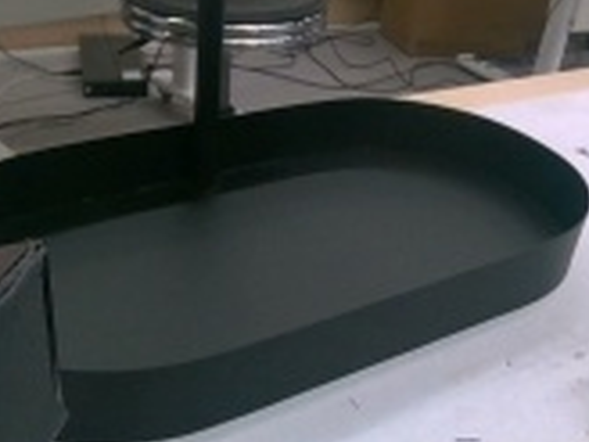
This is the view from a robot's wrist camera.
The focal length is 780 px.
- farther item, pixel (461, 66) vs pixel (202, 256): Pixel (461, 66).
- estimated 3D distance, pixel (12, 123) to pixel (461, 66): 1.46 m.
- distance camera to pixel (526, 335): 0.30 m.
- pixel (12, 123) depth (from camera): 1.95 m.
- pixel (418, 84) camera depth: 2.46 m.
